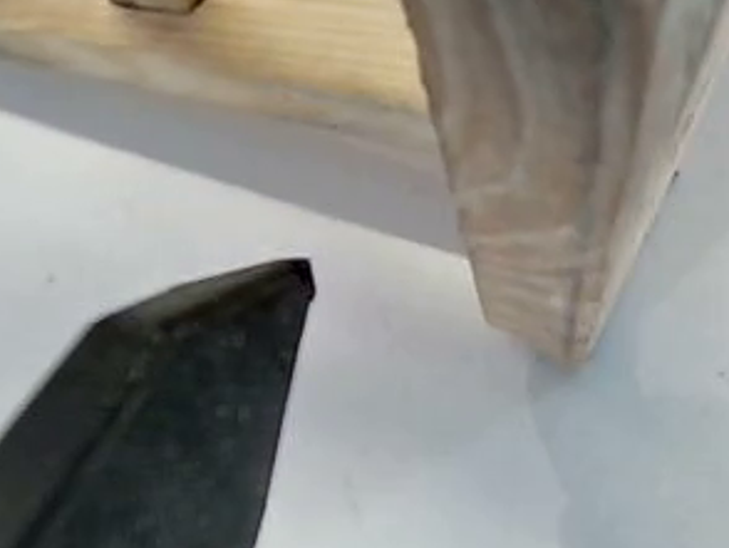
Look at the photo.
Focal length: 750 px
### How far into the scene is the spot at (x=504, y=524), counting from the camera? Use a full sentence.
From the lens, the spot at (x=504, y=524) is about 145 millimetres away.

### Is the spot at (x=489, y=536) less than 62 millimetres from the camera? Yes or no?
No

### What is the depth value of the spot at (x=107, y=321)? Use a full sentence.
The spot at (x=107, y=321) lies at roughly 75 millimetres from the camera.

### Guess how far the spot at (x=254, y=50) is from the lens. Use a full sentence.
From the look of it, the spot at (x=254, y=50) is 171 millimetres from the camera.

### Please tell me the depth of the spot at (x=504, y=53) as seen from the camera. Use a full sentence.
The range from the camera to the spot at (x=504, y=53) is 73 millimetres.

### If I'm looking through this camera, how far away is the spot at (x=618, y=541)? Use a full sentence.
The camera sees the spot at (x=618, y=541) at a depth of 138 millimetres.

